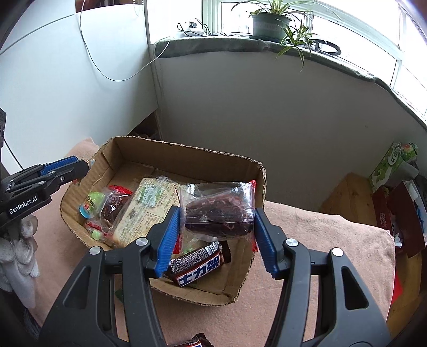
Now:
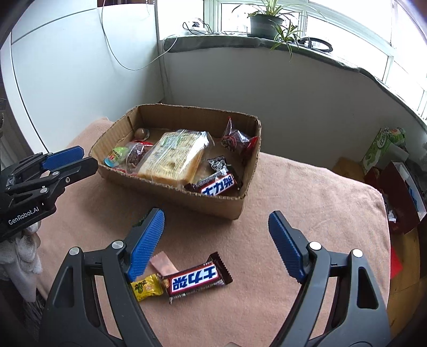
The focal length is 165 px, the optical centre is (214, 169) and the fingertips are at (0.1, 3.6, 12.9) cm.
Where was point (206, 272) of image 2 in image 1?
out of view
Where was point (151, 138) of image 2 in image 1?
[130, 182]
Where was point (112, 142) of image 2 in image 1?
[85, 186]
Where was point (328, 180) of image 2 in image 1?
[341, 233]
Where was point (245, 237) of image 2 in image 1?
[236, 315]
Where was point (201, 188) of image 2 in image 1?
[179, 275]
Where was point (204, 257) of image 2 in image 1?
[190, 332]
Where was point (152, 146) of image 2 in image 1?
[128, 199]
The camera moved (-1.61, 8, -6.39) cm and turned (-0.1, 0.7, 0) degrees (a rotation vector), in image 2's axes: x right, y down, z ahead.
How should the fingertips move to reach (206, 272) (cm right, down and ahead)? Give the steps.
Match in image 1: out of view, so can't triangulate
Estimated depth ≈ 15.2 cm
Right of the camera ≈ -0.8 cm
Down from the camera ≈ 11.2 cm
From the fingertips = (right, down, depth) - fingertips = (-0.8, 11.2, 15.2) - (0.1, 3.6, 12.9) = (-0.9, 7.6, 2.3) cm
Between the fingers? no
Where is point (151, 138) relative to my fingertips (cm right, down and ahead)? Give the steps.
Match in image 1: (130, 182)
Lens distortion: small
Corrected for the turn = (130, 182) rotated by (0.1, -0.7, 0) degrees = (127, 182)
Disparity in y = 182 - 138 = 44 px
Pixels from centre = 182 - 169 = 13 px
Depth = (focal length · move down - pixels from centre · move ahead) / disparity = (165 · 8 - 13 · (-6.39)) / 44 = (1320 - (-83.07)) / 44 = 1403.07 / 44 = 31.9 cm
Right of the camera ≈ -13.0 cm
Down from the camera ≈ -6.3 cm
From the fingertips = (right, down, depth) - fingertips = (-13.0, -6.3, 31.9) - (0.1, 3.6, 12.9) = (-13.1, -9.9, 19.0) cm
Between the fingers? no
